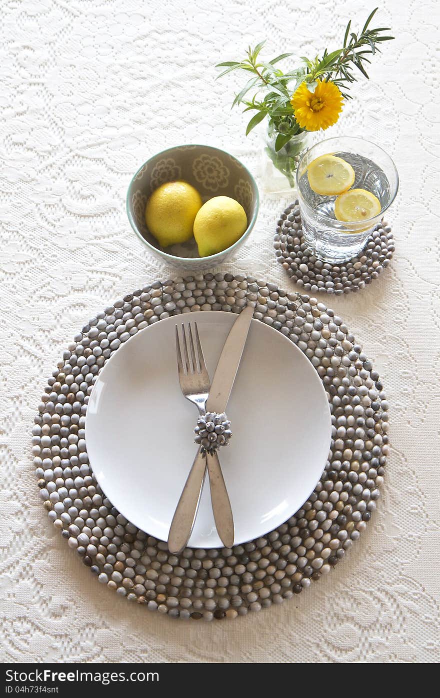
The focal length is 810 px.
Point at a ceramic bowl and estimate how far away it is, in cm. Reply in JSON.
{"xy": [209, 185], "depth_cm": 73.8}
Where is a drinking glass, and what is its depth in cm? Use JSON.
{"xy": [321, 208], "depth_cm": 71.2}
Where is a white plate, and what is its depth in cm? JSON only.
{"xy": [167, 424], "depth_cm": 67.3}
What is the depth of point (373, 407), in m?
0.685
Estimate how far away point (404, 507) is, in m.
0.665
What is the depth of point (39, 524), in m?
0.662
